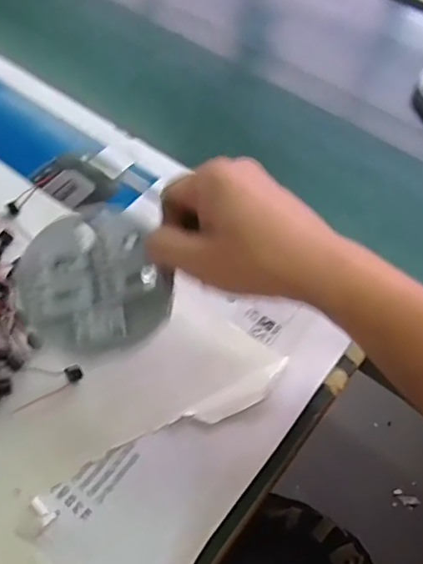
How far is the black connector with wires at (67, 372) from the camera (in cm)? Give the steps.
Endpoints: (13, 410), (82, 378)
True span ≈ 5.5 cm
Span in pixels = √((82 − 13)² + (410 − 378)²) = 76 px
Focal length ≈ 560 px
Depth = focal length × true span ÷ span in pixels = 560 × 5.5 ÷ 76 = 40.5 cm
